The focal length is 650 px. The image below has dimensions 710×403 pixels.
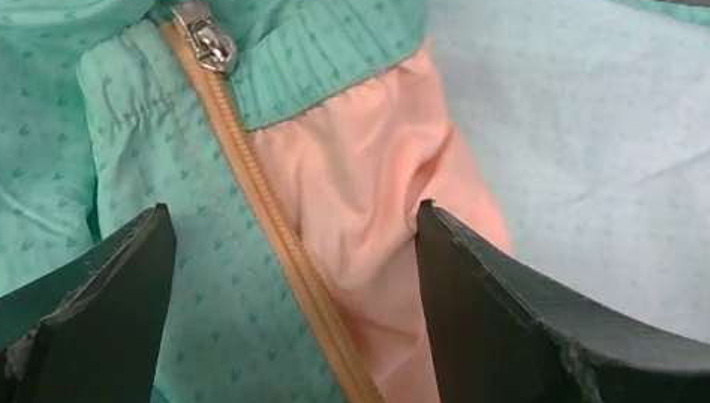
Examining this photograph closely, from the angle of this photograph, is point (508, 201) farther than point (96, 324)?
Yes

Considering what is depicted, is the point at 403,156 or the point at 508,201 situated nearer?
the point at 403,156

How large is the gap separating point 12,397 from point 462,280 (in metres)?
0.071

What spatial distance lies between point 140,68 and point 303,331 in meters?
0.071

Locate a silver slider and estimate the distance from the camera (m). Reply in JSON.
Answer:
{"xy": [204, 38], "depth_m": 0.150}

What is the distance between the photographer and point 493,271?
106 millimetres

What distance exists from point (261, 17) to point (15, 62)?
59 millimetres

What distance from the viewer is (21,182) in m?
0.139

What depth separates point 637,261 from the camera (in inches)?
7.85

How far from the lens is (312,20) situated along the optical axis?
14.7 centimetres

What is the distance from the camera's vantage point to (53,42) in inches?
5.50

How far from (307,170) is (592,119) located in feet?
0.295

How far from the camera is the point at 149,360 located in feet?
0.406

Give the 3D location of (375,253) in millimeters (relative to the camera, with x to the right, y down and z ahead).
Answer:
(4, 12, 148)

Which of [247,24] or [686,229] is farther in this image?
[686,229]

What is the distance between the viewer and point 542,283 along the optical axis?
0.339 ft

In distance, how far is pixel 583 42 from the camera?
18.2cm

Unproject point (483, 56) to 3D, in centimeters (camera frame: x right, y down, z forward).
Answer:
(3.5, -4.0, 17.9)
